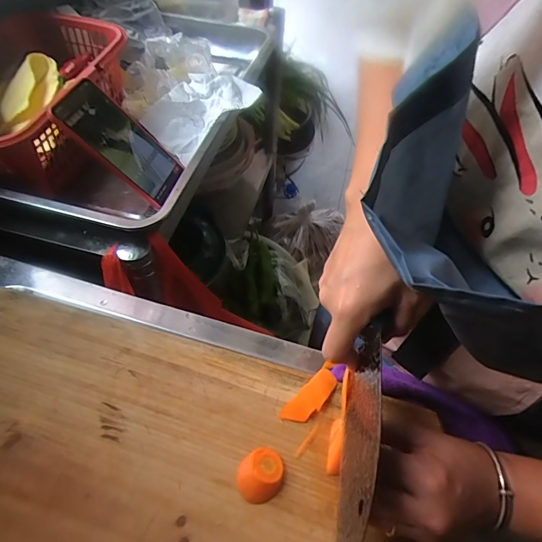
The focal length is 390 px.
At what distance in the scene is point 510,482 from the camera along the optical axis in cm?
27.1

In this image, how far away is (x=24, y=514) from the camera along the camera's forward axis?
0.955 feet

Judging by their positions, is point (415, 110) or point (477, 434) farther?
point (477, 434)

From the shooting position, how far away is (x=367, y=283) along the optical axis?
10.53 inches

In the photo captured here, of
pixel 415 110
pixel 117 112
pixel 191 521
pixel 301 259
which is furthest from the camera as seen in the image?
pixel 301 259

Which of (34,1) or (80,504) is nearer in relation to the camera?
(80,504)

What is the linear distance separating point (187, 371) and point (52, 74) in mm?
410

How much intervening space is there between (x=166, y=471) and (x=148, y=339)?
120 mm

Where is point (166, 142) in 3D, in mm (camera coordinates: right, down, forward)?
(-146, -180, 551)

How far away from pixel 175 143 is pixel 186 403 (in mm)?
366

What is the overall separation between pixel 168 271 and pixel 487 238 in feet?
1.26

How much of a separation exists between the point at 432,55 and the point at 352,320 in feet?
0.53

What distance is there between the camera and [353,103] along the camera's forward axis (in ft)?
5.83

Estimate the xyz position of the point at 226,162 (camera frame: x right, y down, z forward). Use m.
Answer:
(-0.099, -0.240, 0.866)

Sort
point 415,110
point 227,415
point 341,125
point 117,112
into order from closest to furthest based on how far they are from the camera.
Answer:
point 415,110, point 227,415, point 117,112, point 341,125

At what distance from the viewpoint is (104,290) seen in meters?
0.43

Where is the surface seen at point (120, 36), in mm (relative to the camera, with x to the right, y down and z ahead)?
(-193, -301, 505)

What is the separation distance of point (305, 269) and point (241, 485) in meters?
0.75

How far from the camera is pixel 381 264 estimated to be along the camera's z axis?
266 millimetres

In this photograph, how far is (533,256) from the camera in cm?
20.1

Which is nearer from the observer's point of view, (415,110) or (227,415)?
(415,110)

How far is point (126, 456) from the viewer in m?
0.32

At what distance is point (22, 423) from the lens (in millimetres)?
327
